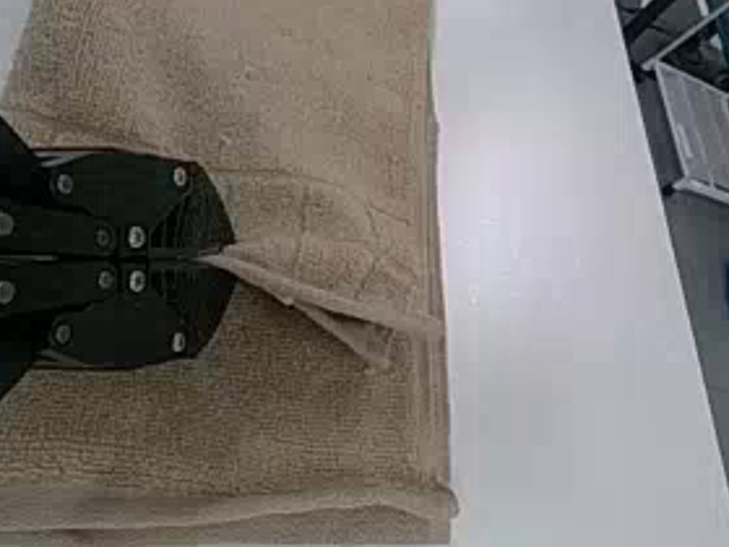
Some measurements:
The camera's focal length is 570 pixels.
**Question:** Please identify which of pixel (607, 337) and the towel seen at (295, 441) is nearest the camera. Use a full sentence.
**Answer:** Comparing pixel (607, 337) and the towel seen at (295, 441), the smaller distance from the camera belongs to the towel seen at (295, 441).

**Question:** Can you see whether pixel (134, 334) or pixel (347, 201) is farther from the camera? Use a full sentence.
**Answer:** Between pixel (134, 334) and pixel (347, 201), the one lying at greater depth is pixel (347, 201).

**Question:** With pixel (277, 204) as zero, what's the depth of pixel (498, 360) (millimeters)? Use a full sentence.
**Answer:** The additional distance from the camera to pixel (498, 360), beyond pixel (277, 204), is 41 mm.

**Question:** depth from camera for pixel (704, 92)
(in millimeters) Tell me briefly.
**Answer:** In camera coordinates, pixel (704, 92) has a depth of 1949 mm.

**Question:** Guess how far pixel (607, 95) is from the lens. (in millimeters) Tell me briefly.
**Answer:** The camera is separated from pixel (607, 95) by 390 mm.

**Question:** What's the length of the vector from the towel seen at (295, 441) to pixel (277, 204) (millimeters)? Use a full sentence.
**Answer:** The Euclidean distance from the towel seen at (295, 441) to pixel (277, 204) measures 88 mm.

